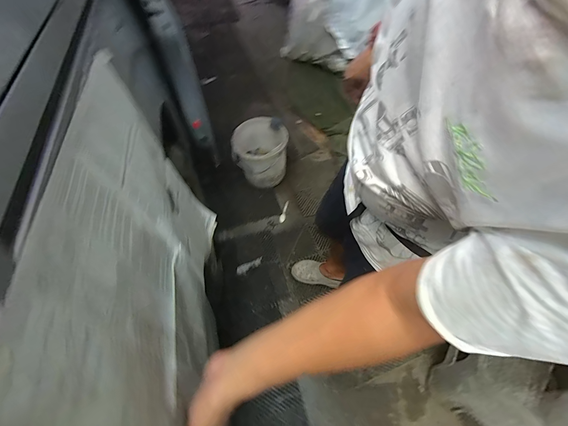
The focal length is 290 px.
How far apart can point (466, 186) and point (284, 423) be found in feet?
3.874

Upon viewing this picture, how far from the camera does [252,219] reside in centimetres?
163.1

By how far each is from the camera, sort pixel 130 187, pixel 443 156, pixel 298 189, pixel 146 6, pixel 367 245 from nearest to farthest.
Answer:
pixel 443 156 < pixel 130 187 < pixel 367 245 < pixel 146 6 < pixel 298 189

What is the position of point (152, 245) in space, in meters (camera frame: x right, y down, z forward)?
(-0.225, 0.056, 0.490)

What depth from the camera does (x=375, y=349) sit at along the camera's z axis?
321 millimetres

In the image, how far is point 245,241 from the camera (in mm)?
1534

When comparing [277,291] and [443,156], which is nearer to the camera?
[443,156]

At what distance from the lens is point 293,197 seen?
1.704m

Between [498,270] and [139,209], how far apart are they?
48.2cm

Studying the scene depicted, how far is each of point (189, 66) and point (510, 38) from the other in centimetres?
121.1

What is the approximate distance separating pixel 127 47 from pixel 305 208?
3.566ft

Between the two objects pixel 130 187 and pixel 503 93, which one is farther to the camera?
pixel 130 187

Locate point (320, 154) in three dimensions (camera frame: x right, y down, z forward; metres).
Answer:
(0.243, -0.388, 1.897)

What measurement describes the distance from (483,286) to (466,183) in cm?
8.2

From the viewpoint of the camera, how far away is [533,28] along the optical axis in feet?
0.539

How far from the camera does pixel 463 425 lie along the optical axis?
1011 mm

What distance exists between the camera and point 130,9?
91.1 centimetres

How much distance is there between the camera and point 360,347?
1.072ft

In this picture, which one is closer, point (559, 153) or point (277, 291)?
point (559, 153)

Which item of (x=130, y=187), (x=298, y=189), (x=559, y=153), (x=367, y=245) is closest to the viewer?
(x=559, y=153)

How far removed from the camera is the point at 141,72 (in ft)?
3.158

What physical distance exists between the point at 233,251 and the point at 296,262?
0.335 metres

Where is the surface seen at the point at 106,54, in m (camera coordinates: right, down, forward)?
(-0.364, -0.325, 0.583)
